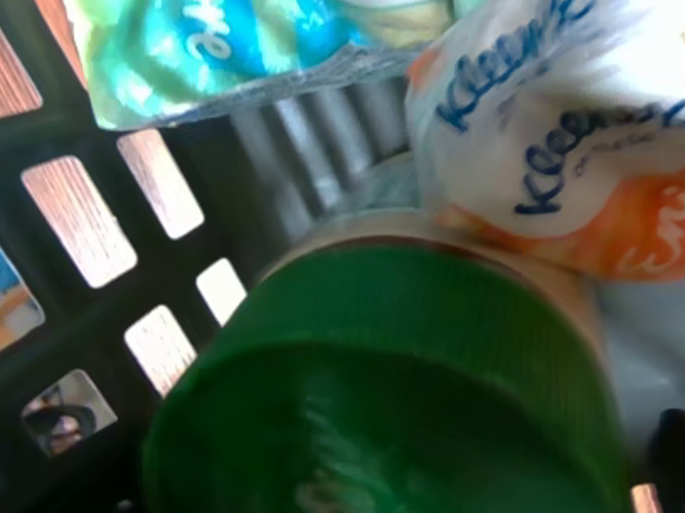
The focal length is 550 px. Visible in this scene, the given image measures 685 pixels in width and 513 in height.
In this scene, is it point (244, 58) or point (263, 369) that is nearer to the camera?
point (263, 369)

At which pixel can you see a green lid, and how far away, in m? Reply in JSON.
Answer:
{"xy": [379, 409], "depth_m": 0.065}

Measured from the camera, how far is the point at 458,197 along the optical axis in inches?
3.11

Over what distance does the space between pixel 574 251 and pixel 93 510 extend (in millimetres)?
76

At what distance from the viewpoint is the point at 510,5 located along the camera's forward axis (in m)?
0.065

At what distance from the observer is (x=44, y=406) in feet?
0.339

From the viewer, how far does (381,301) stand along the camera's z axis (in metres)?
0.066

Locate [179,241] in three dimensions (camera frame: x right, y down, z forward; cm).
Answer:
(-3.8, -0.4, 13.4)

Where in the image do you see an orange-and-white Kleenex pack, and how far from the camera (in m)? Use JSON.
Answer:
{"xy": [667, 123], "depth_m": 0.059}

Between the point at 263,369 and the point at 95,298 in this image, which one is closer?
the point at 263,369

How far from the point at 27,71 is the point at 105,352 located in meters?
0.056

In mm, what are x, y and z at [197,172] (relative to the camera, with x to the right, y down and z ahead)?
(-35, -21, 142)

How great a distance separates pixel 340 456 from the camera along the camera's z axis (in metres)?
0.070

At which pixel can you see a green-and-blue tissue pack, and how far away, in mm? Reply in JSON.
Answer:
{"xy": [248, 5], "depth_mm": 101}

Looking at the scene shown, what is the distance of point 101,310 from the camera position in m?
0.115

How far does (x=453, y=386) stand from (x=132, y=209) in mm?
91

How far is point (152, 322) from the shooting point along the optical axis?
0.407ft

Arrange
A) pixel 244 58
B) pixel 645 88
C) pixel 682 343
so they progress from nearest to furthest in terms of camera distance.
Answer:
pixel 645 88
pixel 244 58
pixel 682 343

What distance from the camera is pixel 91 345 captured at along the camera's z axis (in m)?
0.112

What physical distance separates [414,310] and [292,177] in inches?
3.61
